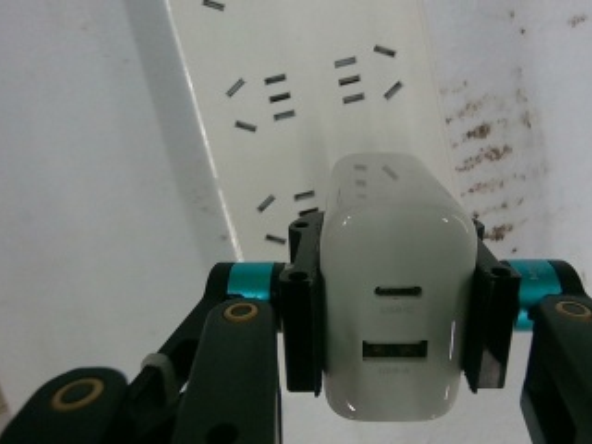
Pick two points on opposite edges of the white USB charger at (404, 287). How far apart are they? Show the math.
Physical size ≈ 2.8 cm
Endpoints: (324, 287), (468, 287)
Apparent size = 468 - 324 = 144 px
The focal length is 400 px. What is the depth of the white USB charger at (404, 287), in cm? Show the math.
Depth = focal length · physical size / apparent size = 400 · 2.8 / 144 = 7.8 cm
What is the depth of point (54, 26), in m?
0.16
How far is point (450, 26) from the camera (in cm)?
16.5
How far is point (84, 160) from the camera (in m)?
0.17
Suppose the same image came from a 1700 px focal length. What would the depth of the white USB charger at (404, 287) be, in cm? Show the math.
Depth = focal length · physical size / apparent size = 1700 · 2.8 / 144 = 33.1 cm
